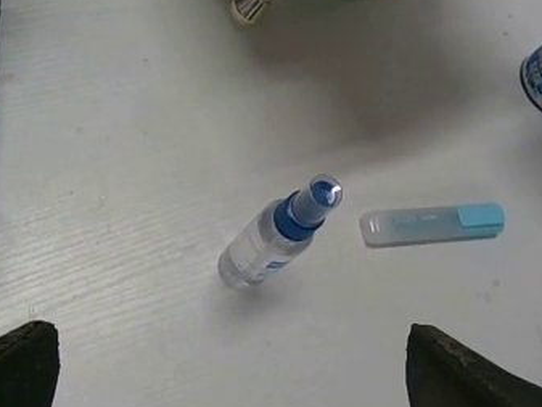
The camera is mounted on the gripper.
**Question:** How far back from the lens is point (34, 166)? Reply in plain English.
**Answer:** The distance between the lens and point (34, 166) is 15.2 inches.

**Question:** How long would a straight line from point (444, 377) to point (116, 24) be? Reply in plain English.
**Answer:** The segment joining point (444, 377) and point (116, 24) has a length of 15.1 inches.

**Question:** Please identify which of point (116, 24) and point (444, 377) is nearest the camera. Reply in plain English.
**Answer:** Comparing point (116, 24) with point (444, 377), the nearer to the camera is point (444, 377).

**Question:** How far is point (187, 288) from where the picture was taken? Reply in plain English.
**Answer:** Relative to the camera, point (187, 288) sits at a depth of 15.4 inches.

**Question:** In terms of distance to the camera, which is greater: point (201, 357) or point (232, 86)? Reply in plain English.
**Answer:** Of point (201, 357) and point (232, 86), the more distant from the viewpoint is point (232, 86).

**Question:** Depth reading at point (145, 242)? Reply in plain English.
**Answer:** Measured from the camera, point (145, 242) is 15.5 inches away.

